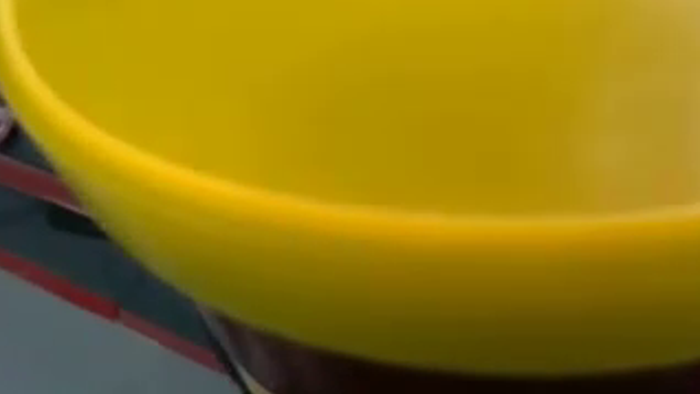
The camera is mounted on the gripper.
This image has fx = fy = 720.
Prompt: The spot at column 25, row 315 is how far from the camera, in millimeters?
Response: Approx. 1494 mm.

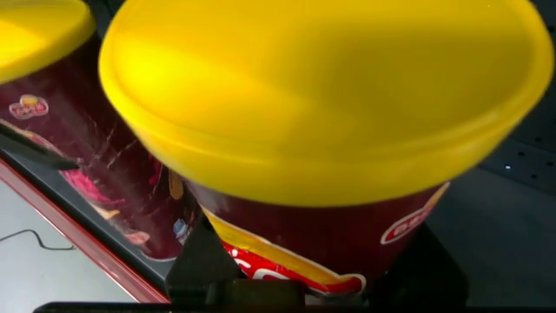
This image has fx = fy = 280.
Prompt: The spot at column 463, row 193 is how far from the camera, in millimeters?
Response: Approx. 284 mm.

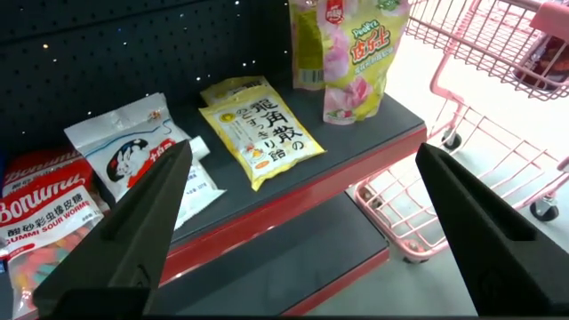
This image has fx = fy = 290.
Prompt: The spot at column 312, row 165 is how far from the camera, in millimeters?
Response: Approx. 451 mm.

